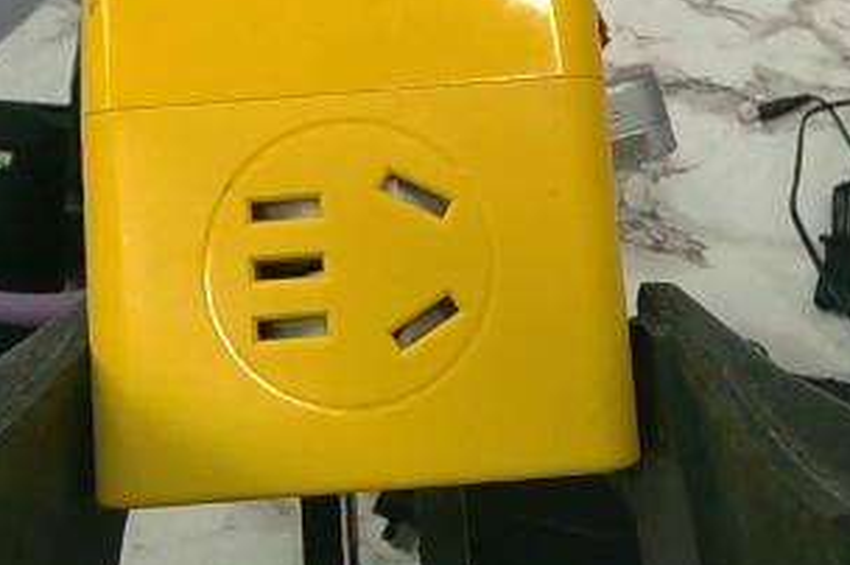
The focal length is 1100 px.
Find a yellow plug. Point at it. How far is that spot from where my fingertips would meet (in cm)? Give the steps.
Where the fingertips would meet: pixel (401, 308), depth ~ 14.9 cm
Yellow plug: pixel (353, 197), depth ~ 11.5 cm
Forward = object depth - fingertip depth = 11.5 - 14.9 = -3.4 cm
Right of the fingertips ~ -0.4 cm
Down from the fingertips ~ -1.6 cm
Distance = sqrt(forward**2 + right**2 + down**2) = sqrt((-3.4)**2 + (-0.4)**2 + (-1.6)**2) = 3.8 cm
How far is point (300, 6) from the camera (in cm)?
11.8
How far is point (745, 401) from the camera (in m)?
0.098
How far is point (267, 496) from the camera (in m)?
0.110
